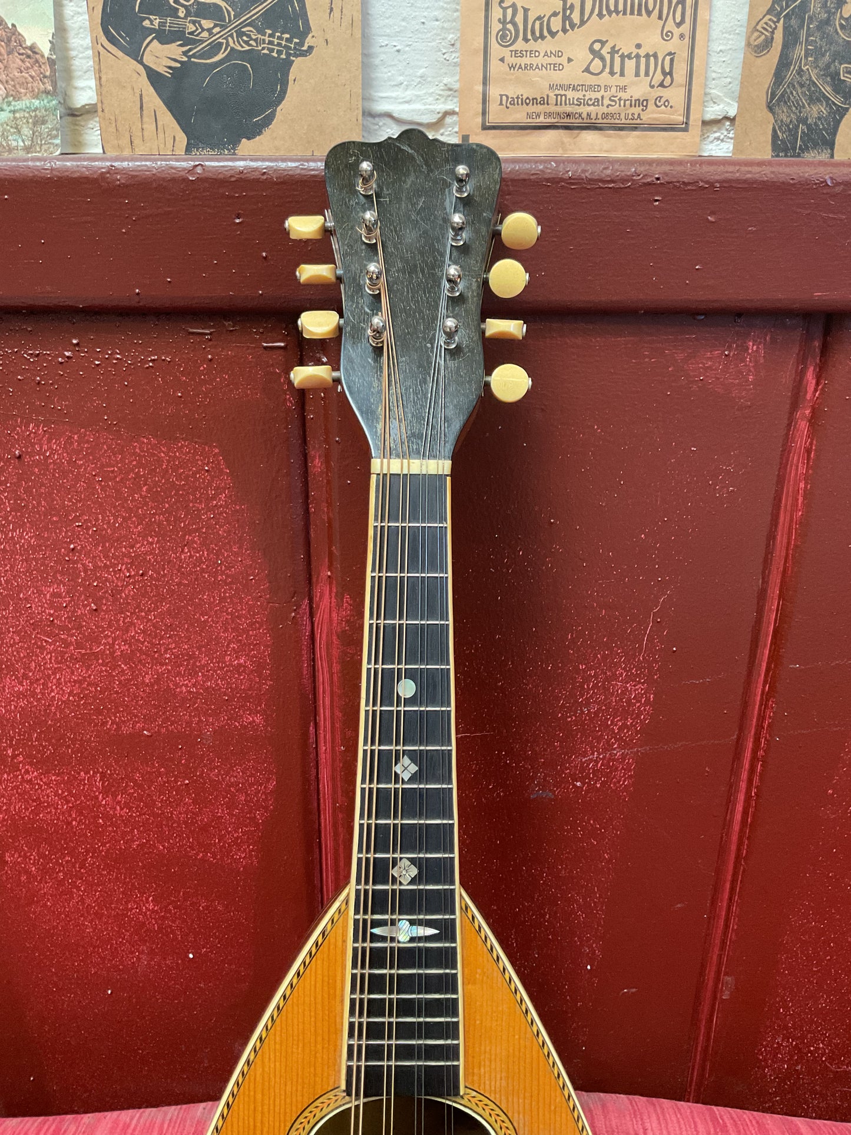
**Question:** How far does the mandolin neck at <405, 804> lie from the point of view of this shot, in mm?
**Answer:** 330 mm.

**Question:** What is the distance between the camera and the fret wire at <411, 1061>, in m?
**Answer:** Its depth is about 0.328 m.

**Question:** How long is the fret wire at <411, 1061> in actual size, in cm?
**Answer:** 4.0 cm or so.

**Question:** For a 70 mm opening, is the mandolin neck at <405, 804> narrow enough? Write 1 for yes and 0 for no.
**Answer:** 1

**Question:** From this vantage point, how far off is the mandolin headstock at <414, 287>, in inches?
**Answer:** Estimated at 12.5 in.

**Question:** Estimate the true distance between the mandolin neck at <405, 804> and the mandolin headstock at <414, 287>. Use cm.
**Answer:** Looks like 18.0 cm.

